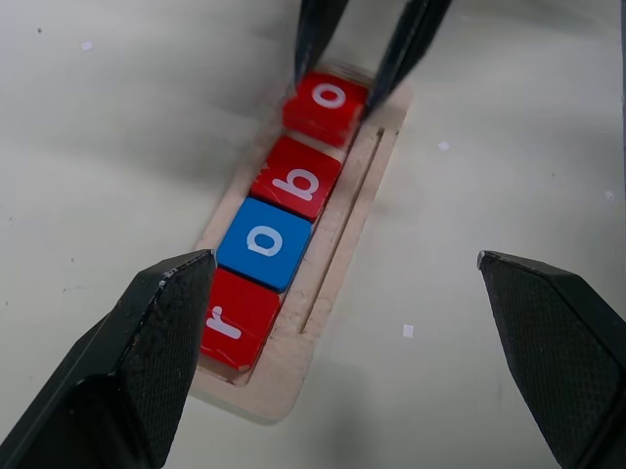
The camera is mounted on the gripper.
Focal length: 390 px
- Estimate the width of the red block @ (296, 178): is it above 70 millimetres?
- no
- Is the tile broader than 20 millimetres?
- yes
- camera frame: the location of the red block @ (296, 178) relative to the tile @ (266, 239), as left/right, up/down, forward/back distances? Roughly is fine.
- right: 12 millimetres, up: 26 millimetres and forward: 12 millimetres
